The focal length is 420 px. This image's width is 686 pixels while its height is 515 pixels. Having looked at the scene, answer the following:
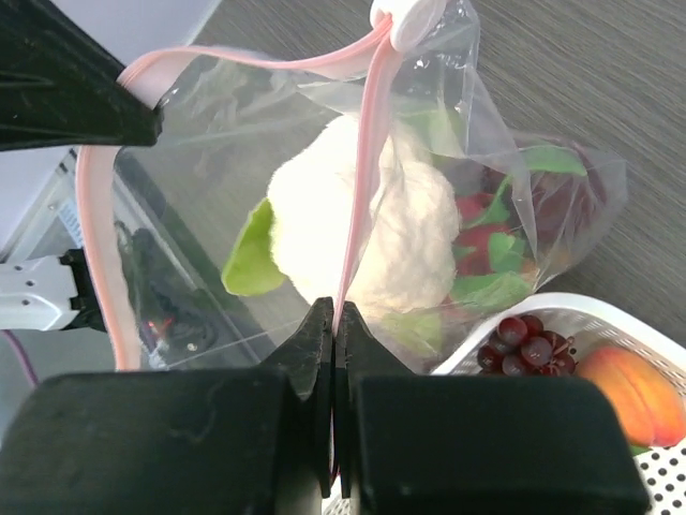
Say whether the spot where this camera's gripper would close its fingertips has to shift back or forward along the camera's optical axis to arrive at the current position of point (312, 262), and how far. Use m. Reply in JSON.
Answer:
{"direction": "forward", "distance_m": 0.059}

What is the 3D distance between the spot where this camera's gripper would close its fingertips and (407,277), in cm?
7.6

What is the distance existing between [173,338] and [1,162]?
376 millimetres

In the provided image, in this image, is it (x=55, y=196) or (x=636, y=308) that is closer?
(x=636, y=308)

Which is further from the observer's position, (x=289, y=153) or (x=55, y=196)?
(x=55, y=196)

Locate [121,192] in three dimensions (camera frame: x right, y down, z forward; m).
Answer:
(-0.327, -0.094, 0.612)

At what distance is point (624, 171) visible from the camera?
36.4 cm

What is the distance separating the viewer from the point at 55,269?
1.332ft

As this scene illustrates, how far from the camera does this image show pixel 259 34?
1.750ft

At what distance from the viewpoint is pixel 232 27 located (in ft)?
1.815

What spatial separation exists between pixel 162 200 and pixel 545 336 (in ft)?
1.659

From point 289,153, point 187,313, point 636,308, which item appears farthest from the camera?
point 187,313

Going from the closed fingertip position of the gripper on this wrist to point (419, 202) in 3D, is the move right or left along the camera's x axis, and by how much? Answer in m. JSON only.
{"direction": "right", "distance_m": 0.041}

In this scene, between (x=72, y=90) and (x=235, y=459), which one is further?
(x=72, y=90)

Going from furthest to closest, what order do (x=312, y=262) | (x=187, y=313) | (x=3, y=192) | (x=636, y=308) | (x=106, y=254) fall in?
1. (x=3, y=192)
2. (x=187, y=313)
3. (x=636, y=308)
4. (x=312, y=262)
5. (x=106, y=254)

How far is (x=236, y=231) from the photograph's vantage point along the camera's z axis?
0.528 m

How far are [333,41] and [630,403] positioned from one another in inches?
18.07

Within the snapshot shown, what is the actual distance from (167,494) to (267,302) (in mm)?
479

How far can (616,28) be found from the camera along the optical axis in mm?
374

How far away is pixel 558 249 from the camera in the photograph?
1.214ft

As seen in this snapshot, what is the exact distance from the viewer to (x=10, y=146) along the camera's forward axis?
0.145m

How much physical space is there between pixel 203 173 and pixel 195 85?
123 millimetres

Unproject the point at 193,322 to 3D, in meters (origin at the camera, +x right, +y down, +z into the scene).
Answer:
(-0.194, 0.084, 0.537)

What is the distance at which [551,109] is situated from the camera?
15.39 inches

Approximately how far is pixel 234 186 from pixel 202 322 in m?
0.178

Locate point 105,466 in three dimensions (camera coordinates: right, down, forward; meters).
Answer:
(-0.018, 0.015, 0.030)

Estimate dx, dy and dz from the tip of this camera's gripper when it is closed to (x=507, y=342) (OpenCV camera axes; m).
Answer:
(0.120, 0.044, 0.152)
